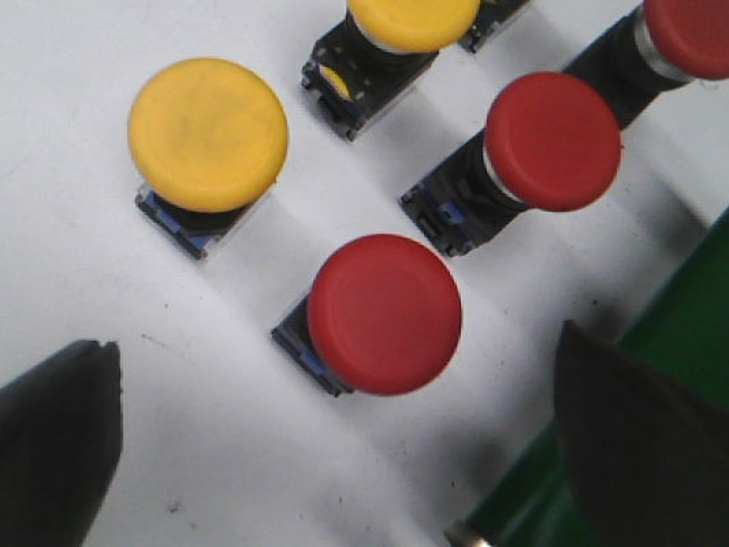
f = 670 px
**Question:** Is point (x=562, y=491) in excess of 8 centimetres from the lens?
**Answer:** Yes.

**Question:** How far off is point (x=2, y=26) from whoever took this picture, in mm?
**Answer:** Point (x=2, y=26) sits about 219 millimetres away.

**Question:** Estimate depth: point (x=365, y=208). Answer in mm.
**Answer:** Point (x=365, y=208) sits about 241 millimetres away.

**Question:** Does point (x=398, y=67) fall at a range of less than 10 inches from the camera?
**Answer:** Yes.

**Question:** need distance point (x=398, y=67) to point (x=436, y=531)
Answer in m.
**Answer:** Somewhere around 0.151 metres.

